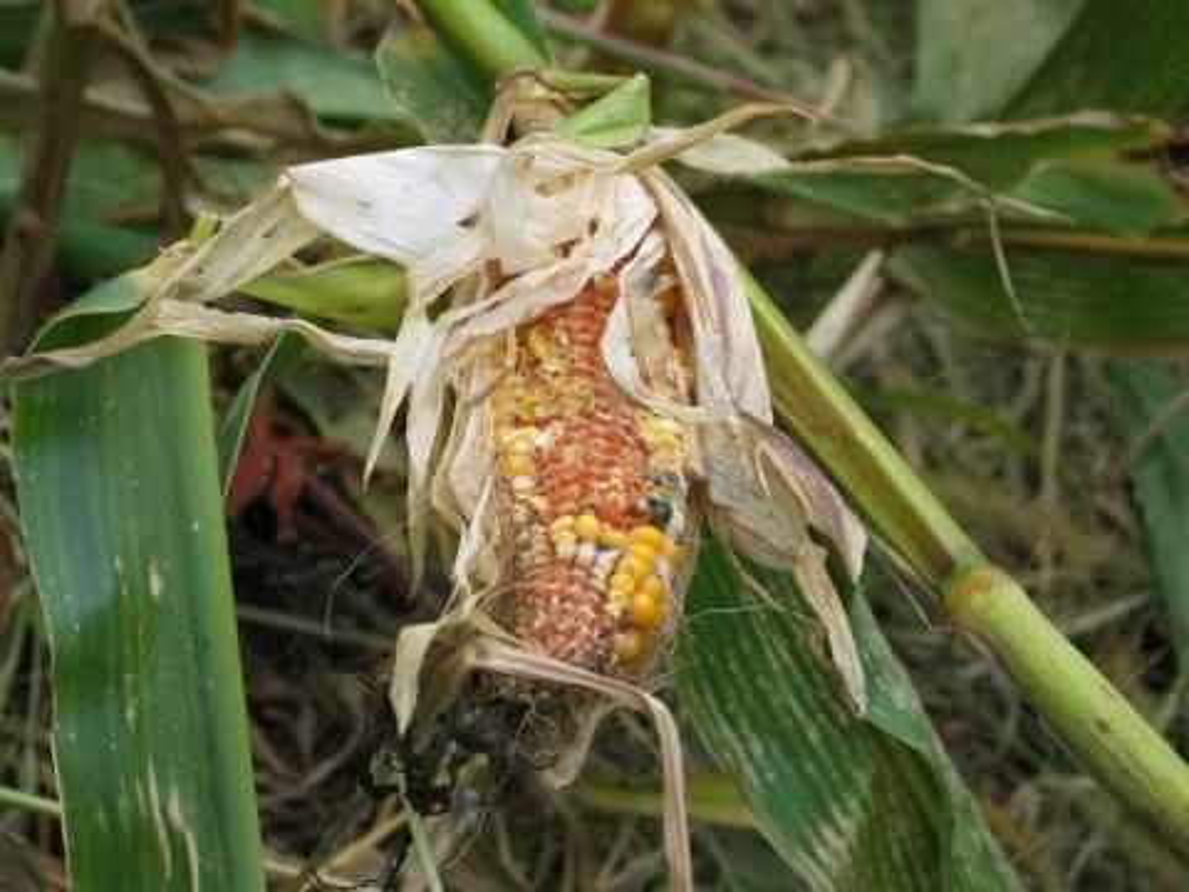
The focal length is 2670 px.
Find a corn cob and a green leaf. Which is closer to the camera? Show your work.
Corn cob: at (590, 494), depth ≈ 75.0 cm
Green leaf: at (994, 164), depth ≈ 105.1 cm
Comparison: 75.0 < 105.1
Answer: corn cob
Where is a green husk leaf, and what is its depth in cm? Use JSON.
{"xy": [340, 291], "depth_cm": 80.9}
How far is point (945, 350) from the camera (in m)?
1.33
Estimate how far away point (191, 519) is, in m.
0.80
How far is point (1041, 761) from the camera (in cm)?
111.6
